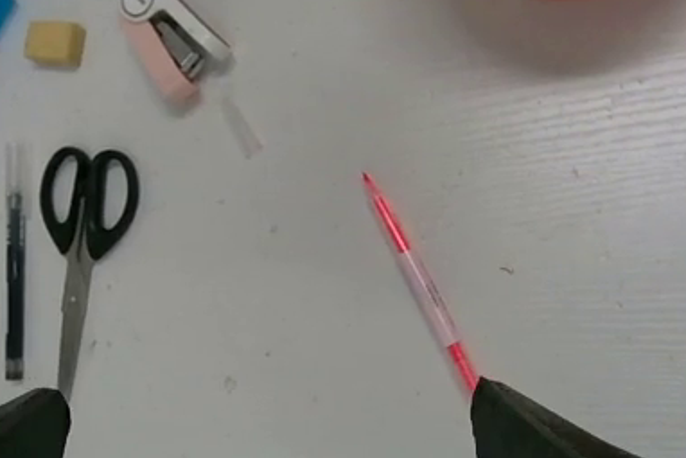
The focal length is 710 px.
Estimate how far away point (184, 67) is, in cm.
36.6
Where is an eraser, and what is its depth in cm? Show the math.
Location: (56, 44)
Endpoints: (55, 22), (55, 67)
Size in pixels = 67 - 22 = 45 px
Physical size: about 2.5 cm
Distance = focal length * physical size / size in pixels = 710 * 2.5 / 45 = 39.4 cm
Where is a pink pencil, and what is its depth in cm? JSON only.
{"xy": [422, 286], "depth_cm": 33.7}
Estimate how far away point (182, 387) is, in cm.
38.2
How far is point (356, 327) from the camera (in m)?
0.348
